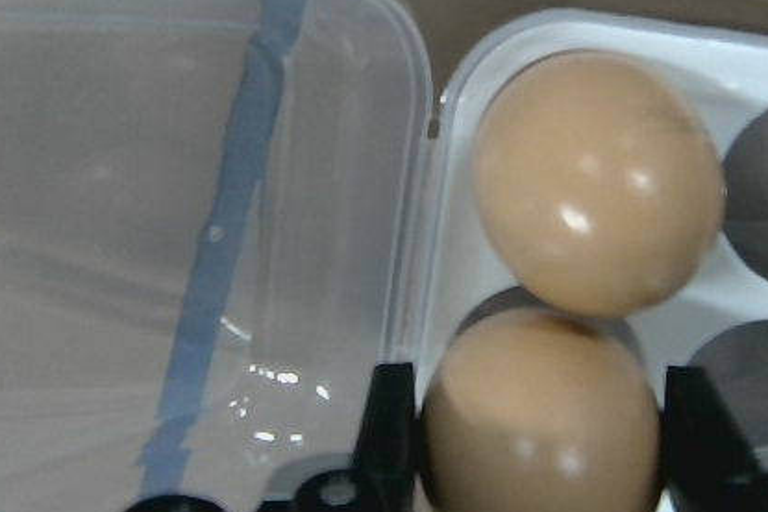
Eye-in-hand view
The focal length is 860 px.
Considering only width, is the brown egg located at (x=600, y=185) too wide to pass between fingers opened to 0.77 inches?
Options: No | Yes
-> Yes
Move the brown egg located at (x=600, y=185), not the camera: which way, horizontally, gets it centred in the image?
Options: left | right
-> left
